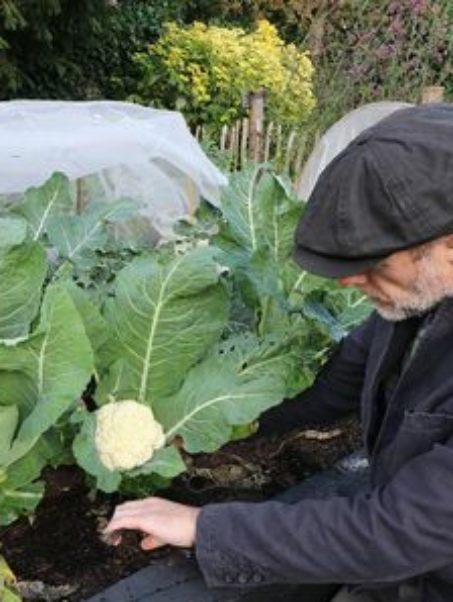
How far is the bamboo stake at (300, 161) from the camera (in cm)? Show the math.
Endpoints: (305, 133), (295, 183)
Real size ≈ 31.5 cm
Size in pixels = √((305 - 295)² + (183 - 133)²) = 51 px
Focal length ≈ 720 px
Distance from the camera = focal length · real size / size in pixels = 720 · 31.5 / 51 = 444.7 cm
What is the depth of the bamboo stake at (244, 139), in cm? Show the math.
Endpoints: (244, 117), (243, 166)
Real size ≈ 31.7 cm
Size in pixels = √((244 - 243)² + (166 - 117)²) = 49 px
Distance from the camera = focal length · real size / size in pixels = 720 · 31.7 / 49 = 465.8 cm
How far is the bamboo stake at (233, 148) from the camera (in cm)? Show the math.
Endpoints: (234, 124), (233, 169)
Real size ≈ 29.7 cm
Size in pixels = √((234 - 233)² + (169 - 124)²) = 45 px
Distance from the camera = focal length · real size / size in pixels = 720 · 29.7 / 45 = 475.2 cm
